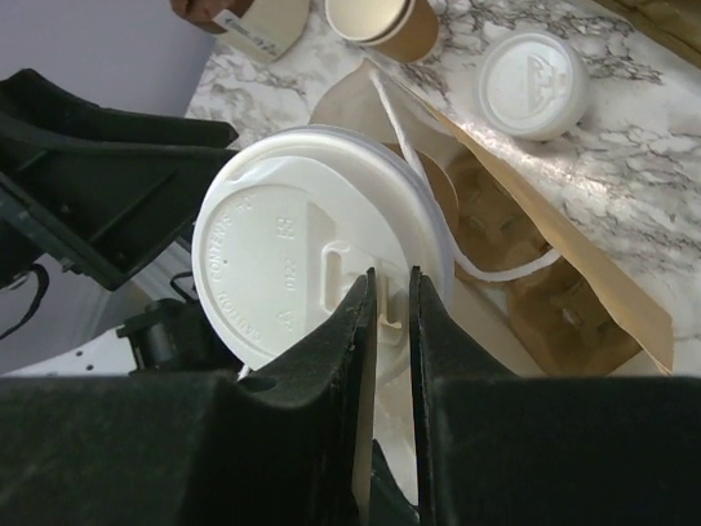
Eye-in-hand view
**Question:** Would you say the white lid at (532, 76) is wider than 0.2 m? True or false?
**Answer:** false

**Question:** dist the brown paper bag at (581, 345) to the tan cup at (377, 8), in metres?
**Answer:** about 0.347 m

